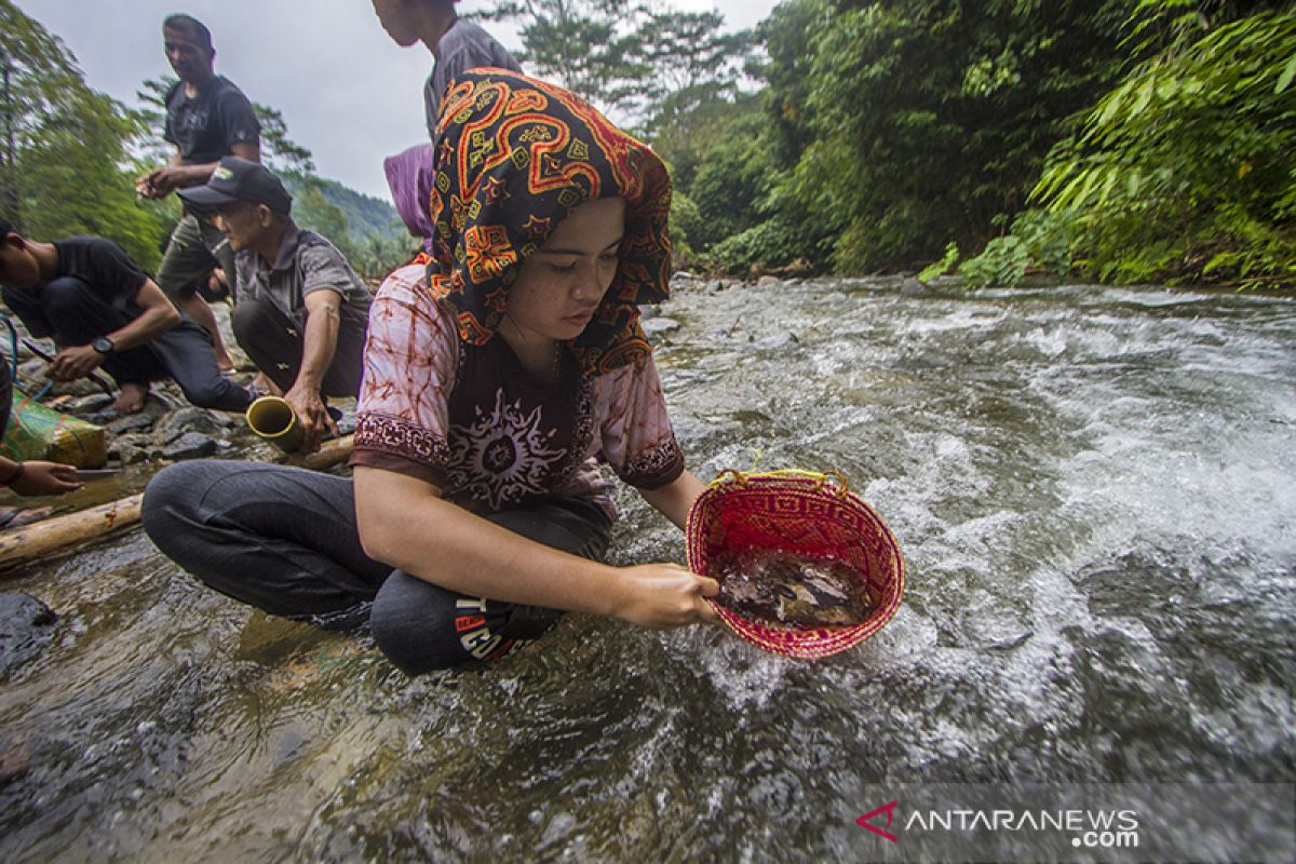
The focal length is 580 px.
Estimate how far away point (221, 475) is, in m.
0.89
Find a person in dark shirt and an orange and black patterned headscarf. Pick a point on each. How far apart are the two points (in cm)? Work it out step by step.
Person in dark shirt: pixel (478, 410), depth ≈ 84.6 cm
Orange and black patterned headscarf: pixel (537, 190), depth ≈ 68.7 cm
Difference across the image ≈ 27.9 cm
Depth difference = 84.6 - 68.7 = 15.9 cm
Distance = sqrt(difference across the image^2 + depth difference^2) = sqrt(27.9^2 + 15.9^2) = 32.1 cm
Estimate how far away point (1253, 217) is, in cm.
228.1
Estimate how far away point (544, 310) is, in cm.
77.9
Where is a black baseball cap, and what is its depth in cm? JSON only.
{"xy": [240, 187], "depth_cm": 148.8}
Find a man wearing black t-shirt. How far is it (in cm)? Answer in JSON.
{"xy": [194, 160], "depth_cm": 205.6}
